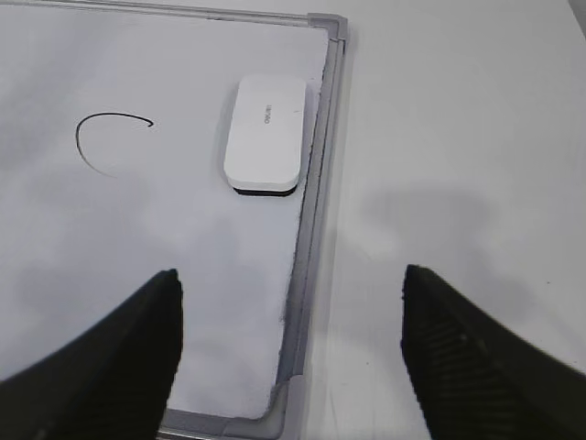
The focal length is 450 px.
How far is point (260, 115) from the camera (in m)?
0.391
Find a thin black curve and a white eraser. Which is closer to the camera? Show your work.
Thin black curve: pixel (106, 114), depth ≈ 43.6 cm
White eraser: pixel (265, 139), depth ≈ 37.4 cm
Depths: 37.4 < 43.6
Answer: white eraser
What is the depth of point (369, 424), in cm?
28.0
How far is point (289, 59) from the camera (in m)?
0.484
